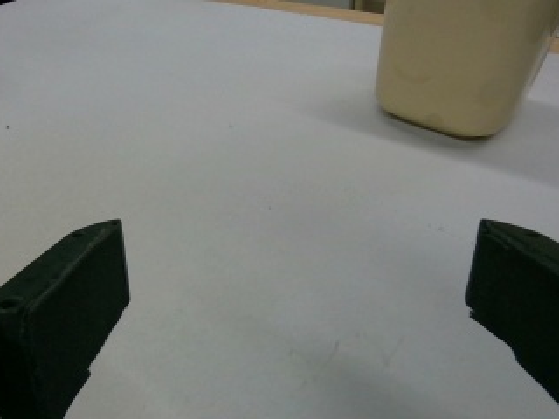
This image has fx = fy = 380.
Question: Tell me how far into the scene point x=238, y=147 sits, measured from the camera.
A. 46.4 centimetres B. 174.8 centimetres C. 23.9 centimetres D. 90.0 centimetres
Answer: C

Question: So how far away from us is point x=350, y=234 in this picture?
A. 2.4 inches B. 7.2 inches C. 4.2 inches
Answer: B

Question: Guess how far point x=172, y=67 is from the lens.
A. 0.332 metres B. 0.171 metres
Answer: A

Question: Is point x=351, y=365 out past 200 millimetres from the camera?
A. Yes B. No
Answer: B

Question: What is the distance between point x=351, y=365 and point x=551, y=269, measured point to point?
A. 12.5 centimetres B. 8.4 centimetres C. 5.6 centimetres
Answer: B

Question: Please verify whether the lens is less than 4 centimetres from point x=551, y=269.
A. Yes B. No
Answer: B

